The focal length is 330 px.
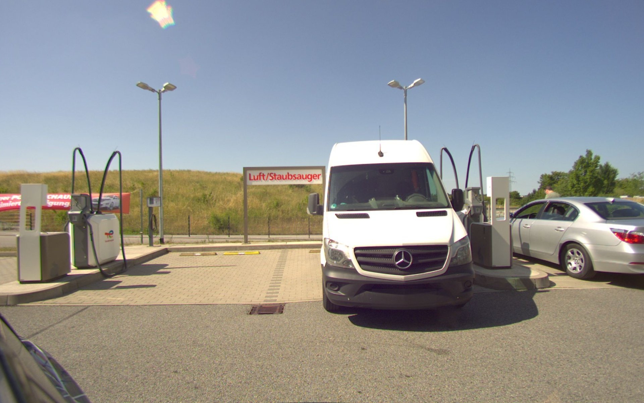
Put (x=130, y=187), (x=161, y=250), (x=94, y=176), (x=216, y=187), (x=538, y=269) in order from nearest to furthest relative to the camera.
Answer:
(x=538, y=269) → (x=161, y=250) → (x=130, y=187) → (x=216, y=187) → (x=94, y=176)

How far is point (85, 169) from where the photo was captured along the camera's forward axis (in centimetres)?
727

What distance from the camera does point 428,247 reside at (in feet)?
12.4

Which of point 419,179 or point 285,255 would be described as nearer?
point 419,179

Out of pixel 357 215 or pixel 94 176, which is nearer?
pixel 357 215

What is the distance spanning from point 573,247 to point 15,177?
2265 inches

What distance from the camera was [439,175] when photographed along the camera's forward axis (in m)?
5.23

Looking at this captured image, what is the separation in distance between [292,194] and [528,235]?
39569 millimetres

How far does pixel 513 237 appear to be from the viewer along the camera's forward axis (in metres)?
6.01

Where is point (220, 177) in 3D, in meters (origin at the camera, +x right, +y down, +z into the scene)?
(-16.87, -3.93, 58.33)

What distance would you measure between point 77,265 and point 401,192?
6.55 m

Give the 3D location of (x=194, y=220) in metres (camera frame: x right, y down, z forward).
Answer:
(-11.17, 1.76, 30.44)

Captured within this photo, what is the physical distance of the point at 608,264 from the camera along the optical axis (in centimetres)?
556

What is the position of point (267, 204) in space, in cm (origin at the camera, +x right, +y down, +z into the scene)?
(-568, 45, 3828)

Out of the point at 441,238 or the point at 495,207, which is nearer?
the point at 441,238

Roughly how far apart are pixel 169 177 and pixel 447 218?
52153 mm

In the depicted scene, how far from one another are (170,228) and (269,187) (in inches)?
879

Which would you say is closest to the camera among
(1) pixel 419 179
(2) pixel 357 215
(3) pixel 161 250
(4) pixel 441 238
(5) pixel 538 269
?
(4) pixel 441 238

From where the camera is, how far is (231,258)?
906 cm

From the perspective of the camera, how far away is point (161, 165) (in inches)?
425

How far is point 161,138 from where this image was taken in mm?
10962

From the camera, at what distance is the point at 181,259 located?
357 inches

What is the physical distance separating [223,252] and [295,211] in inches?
1040
